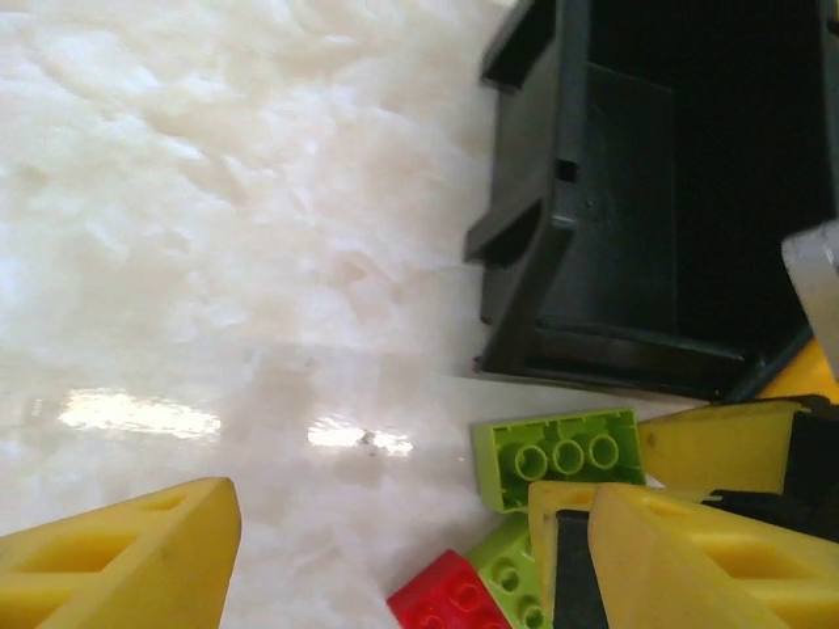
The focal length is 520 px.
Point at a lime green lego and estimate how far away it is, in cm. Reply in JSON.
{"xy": [584, 446], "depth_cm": 20.2}
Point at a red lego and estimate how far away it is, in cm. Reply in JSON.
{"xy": [447, 596], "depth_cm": 17.8}
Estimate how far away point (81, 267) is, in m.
0.19
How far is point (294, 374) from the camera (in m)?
0.20
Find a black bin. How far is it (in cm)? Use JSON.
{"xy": [665, 130], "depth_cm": 26.5}
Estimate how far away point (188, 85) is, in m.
0.21
